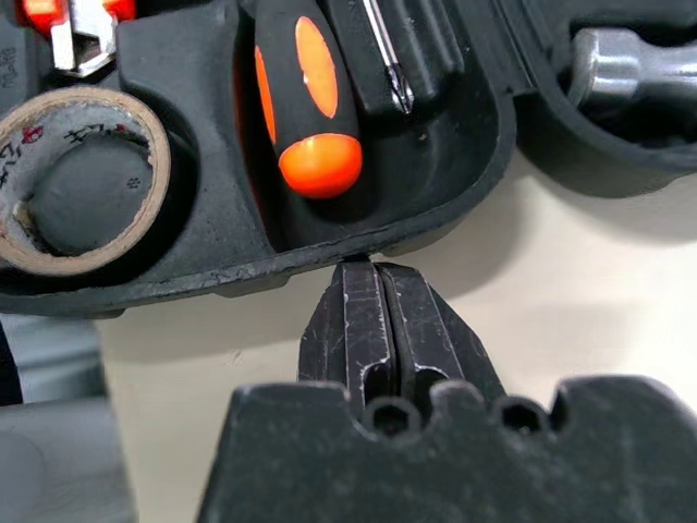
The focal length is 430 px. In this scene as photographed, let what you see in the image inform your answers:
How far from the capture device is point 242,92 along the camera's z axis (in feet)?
0.453

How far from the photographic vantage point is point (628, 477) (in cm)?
4.3

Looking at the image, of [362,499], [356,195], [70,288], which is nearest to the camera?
[362,499]

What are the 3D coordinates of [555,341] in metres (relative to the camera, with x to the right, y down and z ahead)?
(0.066, 0.026, 0.137)

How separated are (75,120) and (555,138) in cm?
15.2

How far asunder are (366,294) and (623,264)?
0.111 metres

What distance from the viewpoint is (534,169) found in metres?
0.151

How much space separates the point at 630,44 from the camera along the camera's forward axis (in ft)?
0.422

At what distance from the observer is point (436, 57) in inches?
5.43

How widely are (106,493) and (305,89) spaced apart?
0.840ft

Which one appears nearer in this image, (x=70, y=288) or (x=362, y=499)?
(x=362, y=499)

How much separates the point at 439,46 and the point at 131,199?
109mm

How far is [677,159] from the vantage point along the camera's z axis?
4.85 inches

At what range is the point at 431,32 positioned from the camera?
138mm

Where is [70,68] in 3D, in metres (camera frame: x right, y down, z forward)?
(-0.095, -0.066, 0.150)

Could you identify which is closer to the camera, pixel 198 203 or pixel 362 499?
pixel 362 499

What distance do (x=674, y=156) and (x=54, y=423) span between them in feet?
1.034

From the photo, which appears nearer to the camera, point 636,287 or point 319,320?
point 319,320

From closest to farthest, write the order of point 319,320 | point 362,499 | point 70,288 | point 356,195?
point 362,499, point 319,320, point 70,288, point 356,195

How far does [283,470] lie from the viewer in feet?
0.143

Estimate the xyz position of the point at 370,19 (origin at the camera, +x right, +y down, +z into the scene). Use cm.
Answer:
(0.8, -7.7, 14.0)

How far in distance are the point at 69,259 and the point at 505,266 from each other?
0.134m

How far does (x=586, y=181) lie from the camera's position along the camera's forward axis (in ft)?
0.463
